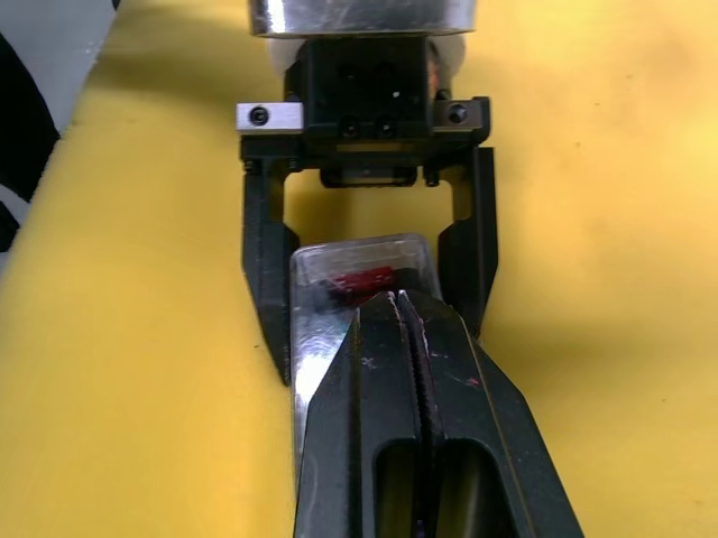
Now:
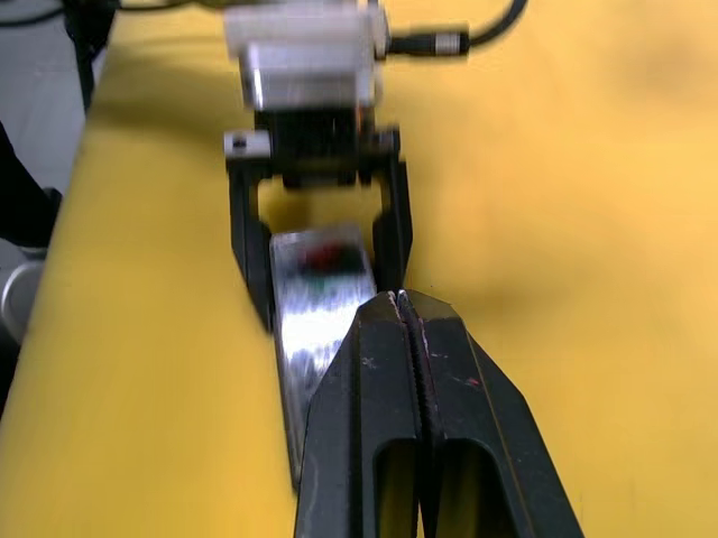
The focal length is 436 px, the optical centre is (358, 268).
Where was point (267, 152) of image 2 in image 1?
[298, 128]
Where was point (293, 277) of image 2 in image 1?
[326, 324]
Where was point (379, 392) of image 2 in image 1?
on the gripper
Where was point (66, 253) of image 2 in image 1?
[37, 250]
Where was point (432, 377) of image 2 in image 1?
on the gripper
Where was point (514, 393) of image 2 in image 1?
on the gripper
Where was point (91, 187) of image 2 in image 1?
[79, 164]
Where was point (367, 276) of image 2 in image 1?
hidden
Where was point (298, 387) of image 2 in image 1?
hidden
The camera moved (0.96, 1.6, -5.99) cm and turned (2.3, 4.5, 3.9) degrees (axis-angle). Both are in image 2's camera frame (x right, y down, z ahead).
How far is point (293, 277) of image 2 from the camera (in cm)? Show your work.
In image 1: (326, 324)
Lens distortion: small
Without the rotation = (326, 324) rotated by (-2.3, -4.5, -3.9) degrees = (296, 346)
Shift in y = 346 − 277 = 69 px
Pixels from centre = 346 − 268 = 78 px
Depth = (focal length × move down − pixels from centre × move ahead) ÷ shift = (436 × 1.6 − 78 × (-5.99)) ÷ 69 = (697.6 − (-467.22)) ÷ 69 = 1164.82 ÷ 69 = 16.9 cm
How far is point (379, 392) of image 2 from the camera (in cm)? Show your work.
In image 1: it moves with the camera, so can't triangulate
Depth by eye ≈ 6.1 cm
